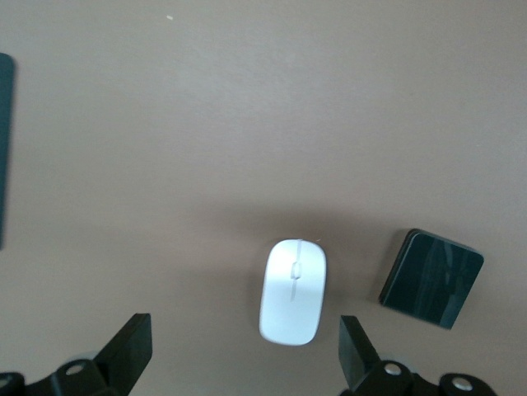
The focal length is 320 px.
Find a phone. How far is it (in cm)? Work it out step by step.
Position in the image: (431, 277)
Edges: (414, 317), (448, 239)
Span in pixels = √((448 - 414)² + (317 - 239)²) = 85 px
Real span ≈ 8.5 cm
Distance = focal length × real span / span in pixels = 320 × 8.5 / 85 = 32.0 cm
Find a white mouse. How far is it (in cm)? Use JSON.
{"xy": [292, 291], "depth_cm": 31.2}
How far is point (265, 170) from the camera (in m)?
0.316
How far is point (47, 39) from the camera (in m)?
0.307
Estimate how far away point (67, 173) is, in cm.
32.8
